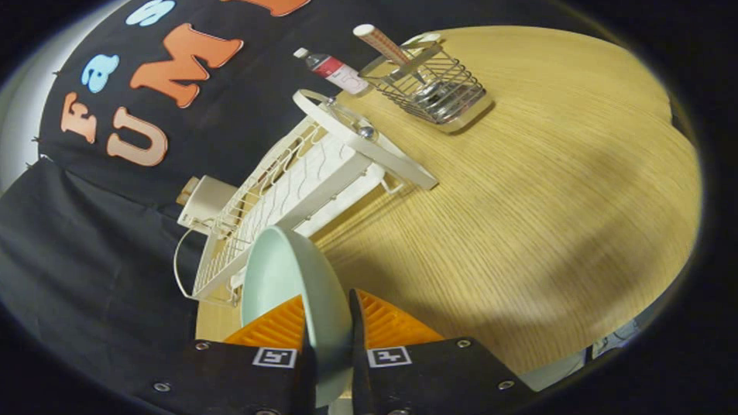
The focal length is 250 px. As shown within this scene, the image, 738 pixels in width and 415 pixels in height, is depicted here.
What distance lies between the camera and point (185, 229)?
95.2 cm

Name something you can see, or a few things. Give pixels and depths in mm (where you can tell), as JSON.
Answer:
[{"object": "patterned handle", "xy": [382, 44]}, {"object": "cream box", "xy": [203, 200], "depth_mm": 578}, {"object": "pale green plate", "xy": [288, 282]}, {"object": "red label", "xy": [331, 69], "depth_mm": 435}, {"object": "wire basket", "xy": [435, 84]}, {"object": "wooden table", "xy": [520, 212], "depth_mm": 146}]

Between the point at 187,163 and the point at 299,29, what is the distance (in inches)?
25.72

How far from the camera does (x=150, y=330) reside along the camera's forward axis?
640 millimetres

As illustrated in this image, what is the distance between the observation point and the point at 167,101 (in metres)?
0.538

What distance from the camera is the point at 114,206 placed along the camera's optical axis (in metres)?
0.709

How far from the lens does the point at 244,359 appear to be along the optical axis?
62mm

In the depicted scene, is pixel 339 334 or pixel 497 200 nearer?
pixel 339 334

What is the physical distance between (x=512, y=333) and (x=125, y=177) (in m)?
1.258

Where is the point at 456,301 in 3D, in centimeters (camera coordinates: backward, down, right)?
(-14.8, 6.9, 5.9)

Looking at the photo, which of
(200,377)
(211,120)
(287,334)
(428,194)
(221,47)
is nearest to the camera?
(200,377)

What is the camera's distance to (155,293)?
73.1cm

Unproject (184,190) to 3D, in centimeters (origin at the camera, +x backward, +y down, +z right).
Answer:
(-58.9, -5.6, -52.4)

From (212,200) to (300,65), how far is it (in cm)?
50.0

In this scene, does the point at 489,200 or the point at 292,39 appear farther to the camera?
the point at 292,39

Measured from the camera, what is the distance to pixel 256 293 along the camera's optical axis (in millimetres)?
234

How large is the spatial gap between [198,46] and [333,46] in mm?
386

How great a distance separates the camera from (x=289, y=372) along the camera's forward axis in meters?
0.061
